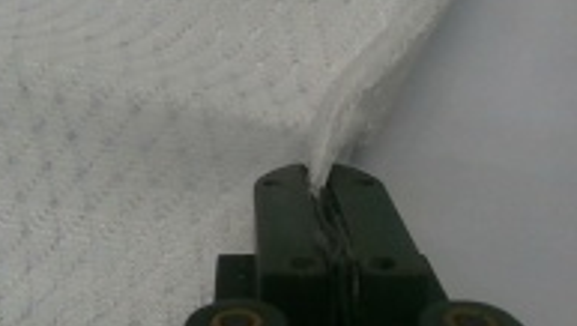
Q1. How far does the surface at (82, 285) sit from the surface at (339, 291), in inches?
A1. 2.1

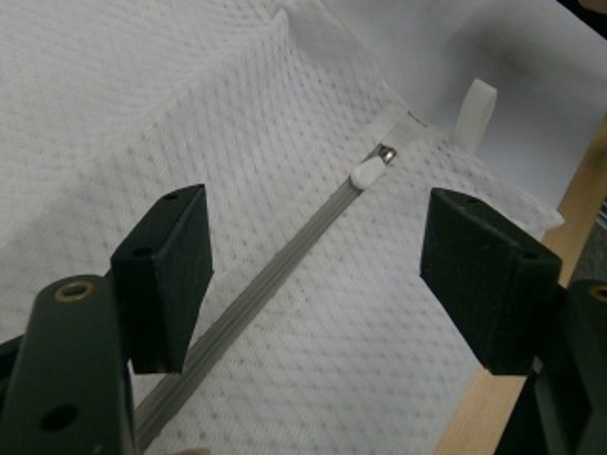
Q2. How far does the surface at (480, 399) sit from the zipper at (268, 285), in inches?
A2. 4.0

